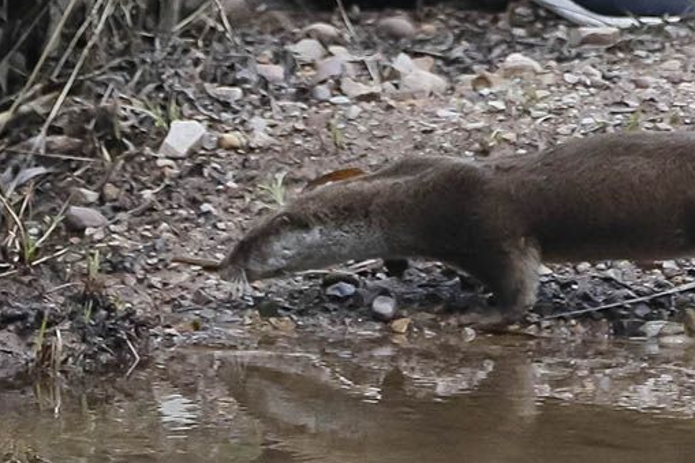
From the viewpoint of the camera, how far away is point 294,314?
354 inches

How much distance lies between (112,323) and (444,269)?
1613mm

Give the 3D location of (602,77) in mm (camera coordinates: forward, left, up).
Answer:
(10770, -682, 412)

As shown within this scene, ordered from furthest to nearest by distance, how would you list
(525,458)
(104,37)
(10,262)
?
1. (104,37)
2. (10,262)
3. (525,458)

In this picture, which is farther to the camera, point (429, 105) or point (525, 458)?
point (429, 105)

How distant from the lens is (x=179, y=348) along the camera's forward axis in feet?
27.6

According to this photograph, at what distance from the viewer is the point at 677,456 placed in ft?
21.5

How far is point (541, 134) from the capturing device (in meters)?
10.1

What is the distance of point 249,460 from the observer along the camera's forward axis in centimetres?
648

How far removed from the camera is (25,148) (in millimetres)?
10027

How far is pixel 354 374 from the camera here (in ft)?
26.1

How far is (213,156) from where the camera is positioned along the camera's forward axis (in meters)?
10.2

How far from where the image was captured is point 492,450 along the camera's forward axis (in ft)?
21.7

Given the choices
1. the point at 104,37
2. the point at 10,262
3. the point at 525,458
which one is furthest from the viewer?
the point at 104,37

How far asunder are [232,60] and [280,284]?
1.79 m

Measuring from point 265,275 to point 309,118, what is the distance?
173 centimetres

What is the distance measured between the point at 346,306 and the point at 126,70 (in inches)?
65.3

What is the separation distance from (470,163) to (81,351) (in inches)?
50.9

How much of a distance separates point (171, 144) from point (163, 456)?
12.2 ft

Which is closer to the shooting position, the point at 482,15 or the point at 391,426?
the point at 391,426

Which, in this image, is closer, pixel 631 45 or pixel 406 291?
pixel 406 291

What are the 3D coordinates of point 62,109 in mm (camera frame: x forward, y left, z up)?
(10137, 716, 305)

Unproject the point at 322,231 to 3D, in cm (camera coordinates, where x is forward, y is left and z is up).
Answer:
(883, 5, 0)
